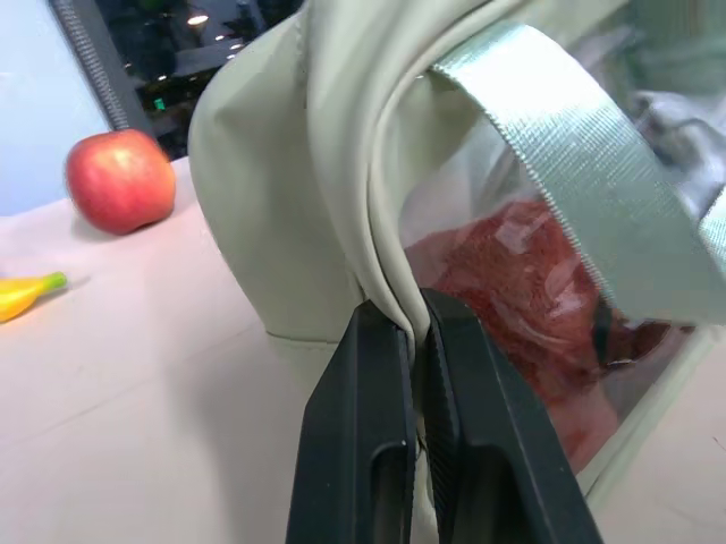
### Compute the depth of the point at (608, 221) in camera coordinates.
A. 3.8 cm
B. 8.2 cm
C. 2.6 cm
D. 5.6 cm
B

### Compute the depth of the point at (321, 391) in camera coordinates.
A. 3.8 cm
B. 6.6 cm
B

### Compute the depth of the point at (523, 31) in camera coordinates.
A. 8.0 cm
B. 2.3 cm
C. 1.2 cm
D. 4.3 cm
A

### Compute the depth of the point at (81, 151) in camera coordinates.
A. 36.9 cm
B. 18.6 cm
A

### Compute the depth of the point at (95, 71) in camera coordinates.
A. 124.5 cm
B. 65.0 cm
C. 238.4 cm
B

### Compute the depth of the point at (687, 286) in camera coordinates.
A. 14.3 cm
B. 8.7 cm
B

